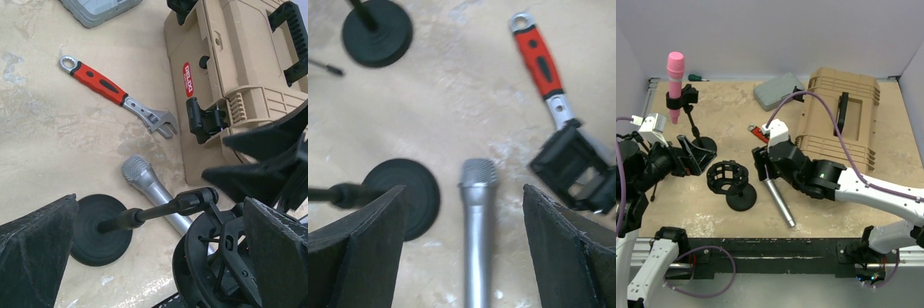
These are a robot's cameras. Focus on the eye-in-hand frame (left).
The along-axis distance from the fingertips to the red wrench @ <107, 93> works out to 34.8 centimetres.
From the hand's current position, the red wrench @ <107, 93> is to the left.
